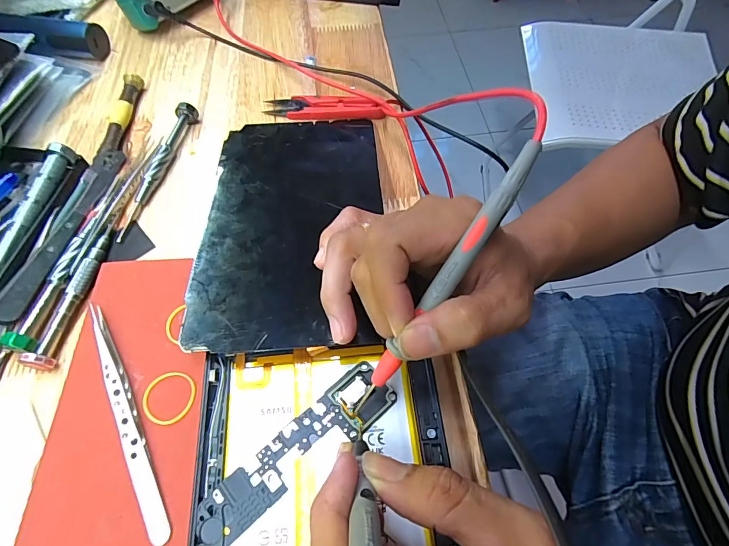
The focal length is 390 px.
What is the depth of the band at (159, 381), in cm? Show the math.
Endpoints: (141, 398), (195, 398)
Physical span ≈ 2.9 cm
Span in the image = 195 - 141 = 54 px
Distance from the camera = focal length * physical span / span in the image = 390 * 2.9 / 54 = 20.9 cm
